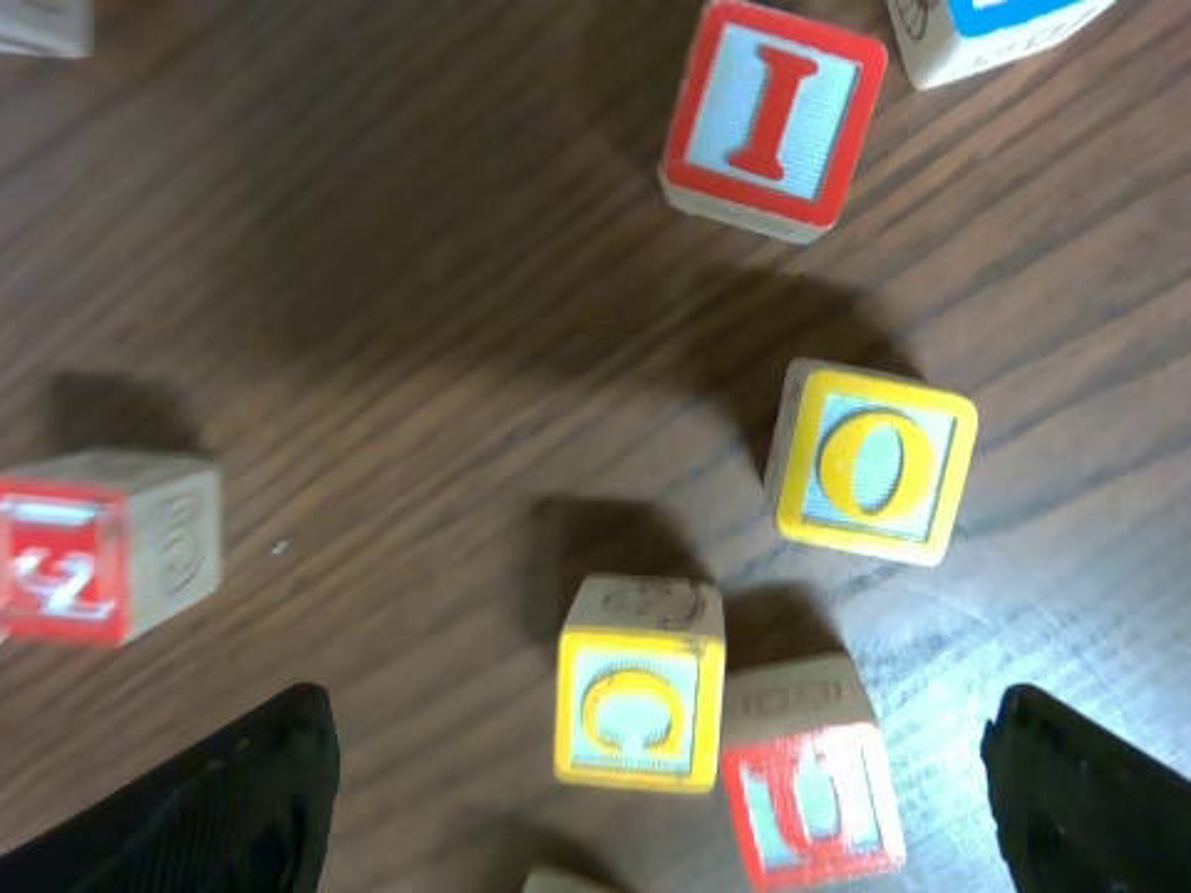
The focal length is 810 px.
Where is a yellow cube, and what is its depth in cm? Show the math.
Location: (874, 442)
Edges: (850, 549), (888, 375)
Size in pixels = sqrt((888 - 850)^2 + (549 - 375)^2) = 178 px
Physical size: about 3.0 cm
Depth = focal length * physical size / size in pixels = 810 * 3.0 / 178 = 13.7 cm
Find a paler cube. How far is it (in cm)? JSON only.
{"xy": [95, 522], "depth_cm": 14.4}
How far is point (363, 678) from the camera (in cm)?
17.9
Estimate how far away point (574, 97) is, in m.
0.157
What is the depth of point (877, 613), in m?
0.170
